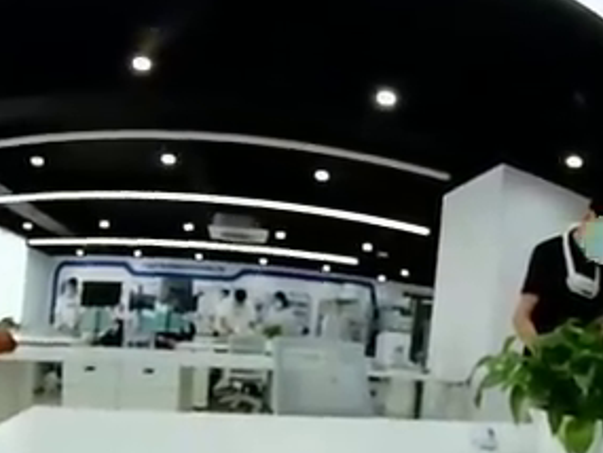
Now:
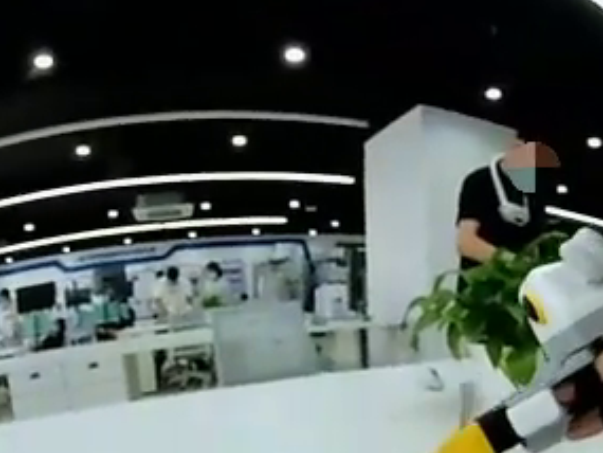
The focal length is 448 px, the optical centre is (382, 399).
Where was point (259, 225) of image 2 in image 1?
[330, 262]
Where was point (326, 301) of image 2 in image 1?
[387, 348]
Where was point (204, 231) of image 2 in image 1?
[274, 260]
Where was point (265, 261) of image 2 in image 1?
[331, 299]
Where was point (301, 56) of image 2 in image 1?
[392, 100]
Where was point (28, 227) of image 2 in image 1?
[103, 224]
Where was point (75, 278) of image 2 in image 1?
[142, 283]
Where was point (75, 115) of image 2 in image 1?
[165, 122]
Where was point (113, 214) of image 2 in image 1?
[188, 227]
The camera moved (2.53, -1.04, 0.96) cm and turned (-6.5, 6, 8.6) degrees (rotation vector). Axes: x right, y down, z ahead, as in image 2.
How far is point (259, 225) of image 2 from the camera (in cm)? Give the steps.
In image 1: (330, 262)
Lens distortion: too large to triangulate
Depth ≈ 495.0 cm
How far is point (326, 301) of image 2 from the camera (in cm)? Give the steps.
In image 1: (387, 348)
Lens distortion: small
With the camera's turn undone = (387, 348) rotated by (6.5, -6, -8.6) degrees = (328, 299)
Parallax in x = 328 - 326 = 2 px, too small to triangulate
Depth ≈ 356.5 cm
